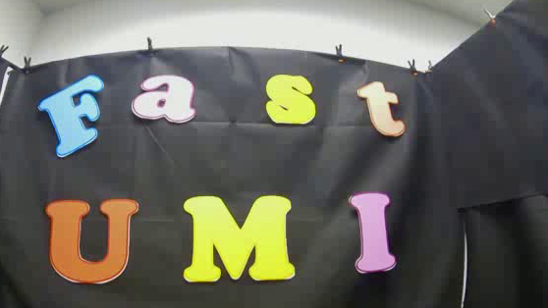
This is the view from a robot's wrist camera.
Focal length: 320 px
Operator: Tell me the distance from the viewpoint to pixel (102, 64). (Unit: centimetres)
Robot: Approximately 103.2cm
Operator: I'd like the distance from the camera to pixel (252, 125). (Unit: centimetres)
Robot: Approximately 104.6cm
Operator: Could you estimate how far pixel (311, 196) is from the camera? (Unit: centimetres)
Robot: Approximately 98.9cm
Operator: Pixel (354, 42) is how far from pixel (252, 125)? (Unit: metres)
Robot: Approximately 0.818m
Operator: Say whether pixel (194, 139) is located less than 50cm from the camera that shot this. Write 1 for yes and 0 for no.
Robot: 0
